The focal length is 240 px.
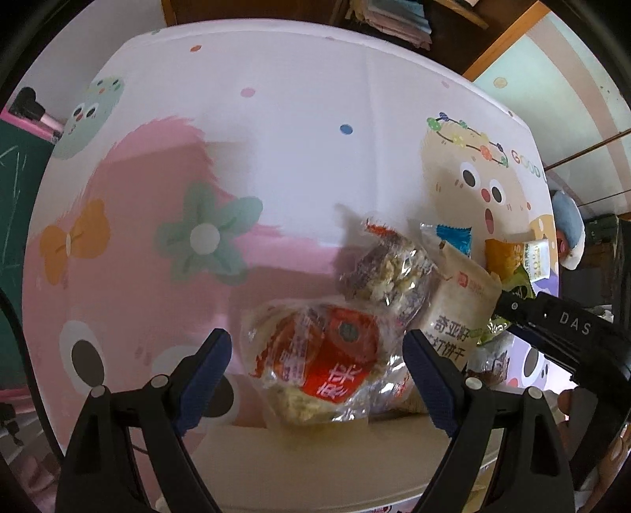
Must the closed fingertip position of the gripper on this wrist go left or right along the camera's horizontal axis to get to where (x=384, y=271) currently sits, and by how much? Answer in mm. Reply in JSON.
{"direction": "right", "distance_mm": 39}

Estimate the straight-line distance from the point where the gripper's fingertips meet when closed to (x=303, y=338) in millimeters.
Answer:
32

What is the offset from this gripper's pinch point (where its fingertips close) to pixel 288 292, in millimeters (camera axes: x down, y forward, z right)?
(-19, 19, -16)

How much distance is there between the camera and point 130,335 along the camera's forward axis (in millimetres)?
129

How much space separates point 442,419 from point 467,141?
0.830ft

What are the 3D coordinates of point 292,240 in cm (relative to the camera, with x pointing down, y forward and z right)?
(-1.7, 15.3, -1.3)

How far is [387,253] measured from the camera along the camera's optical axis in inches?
5.20

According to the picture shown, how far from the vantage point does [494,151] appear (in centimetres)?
20.0

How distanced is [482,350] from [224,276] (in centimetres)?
20.6

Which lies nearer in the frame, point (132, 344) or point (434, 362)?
point (434, 362)

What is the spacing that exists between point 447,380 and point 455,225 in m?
0.149

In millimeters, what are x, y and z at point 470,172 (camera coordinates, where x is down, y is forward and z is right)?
(-93, 187, 152)

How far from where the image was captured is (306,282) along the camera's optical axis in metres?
0.152

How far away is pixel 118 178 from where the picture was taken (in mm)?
134

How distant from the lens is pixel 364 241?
16.1 centimetres

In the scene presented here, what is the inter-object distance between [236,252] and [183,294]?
0.045 metres

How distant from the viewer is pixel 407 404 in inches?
5.68

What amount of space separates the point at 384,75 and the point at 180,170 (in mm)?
213

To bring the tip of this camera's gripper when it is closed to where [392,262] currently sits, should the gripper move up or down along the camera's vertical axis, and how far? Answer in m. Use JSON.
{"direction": "up", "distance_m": 0.038}

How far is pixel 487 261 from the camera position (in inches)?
6.95

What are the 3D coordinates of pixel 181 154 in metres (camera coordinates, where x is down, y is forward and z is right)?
(-0.083, 0.145, -0.097)

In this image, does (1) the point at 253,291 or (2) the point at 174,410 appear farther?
(1) the point at 253,291

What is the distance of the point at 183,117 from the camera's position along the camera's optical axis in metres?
0.147

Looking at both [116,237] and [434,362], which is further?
[116,237]

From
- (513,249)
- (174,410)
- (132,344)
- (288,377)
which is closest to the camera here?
(174,410)

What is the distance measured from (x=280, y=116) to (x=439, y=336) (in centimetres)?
19.4

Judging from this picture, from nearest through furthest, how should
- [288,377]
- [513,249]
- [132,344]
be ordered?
1. [288,377]
2. [132,344]
3. [513,249]
